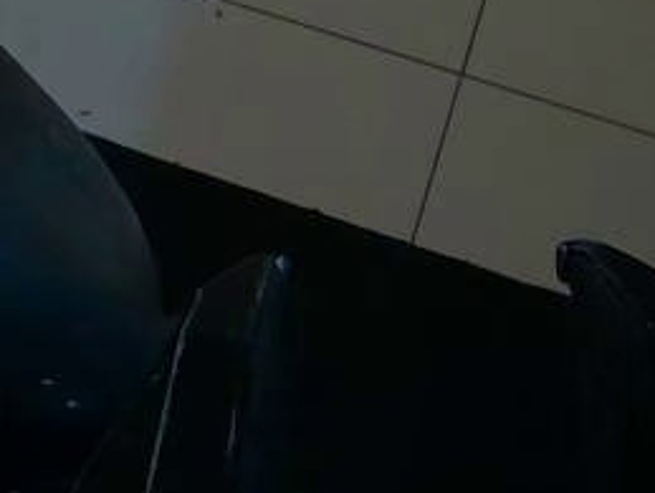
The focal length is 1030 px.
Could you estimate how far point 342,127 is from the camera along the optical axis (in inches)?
36.07

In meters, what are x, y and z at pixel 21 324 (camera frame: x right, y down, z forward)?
(-0.088, 0.022, 0.295)

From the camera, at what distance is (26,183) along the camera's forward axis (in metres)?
0.26

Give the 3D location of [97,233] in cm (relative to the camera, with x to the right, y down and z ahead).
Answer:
(-7.0, -0.4, 30.9)

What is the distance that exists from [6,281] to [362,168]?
64.6 centimetres

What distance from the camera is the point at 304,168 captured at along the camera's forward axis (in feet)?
2.94

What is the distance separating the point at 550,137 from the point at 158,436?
2.916 feet

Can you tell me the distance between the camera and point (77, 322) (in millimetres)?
321

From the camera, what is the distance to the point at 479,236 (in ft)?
2.91

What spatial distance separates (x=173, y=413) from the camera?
0.264 ft

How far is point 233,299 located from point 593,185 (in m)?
0.86

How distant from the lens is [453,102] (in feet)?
3.08

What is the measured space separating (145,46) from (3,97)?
70.3 cm

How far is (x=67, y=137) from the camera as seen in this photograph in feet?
0.95

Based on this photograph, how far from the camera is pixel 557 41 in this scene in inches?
38.48

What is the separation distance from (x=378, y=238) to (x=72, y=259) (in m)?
0.59

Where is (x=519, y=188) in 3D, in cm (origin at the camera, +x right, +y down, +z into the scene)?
(17.1, -5.3, 91.1)
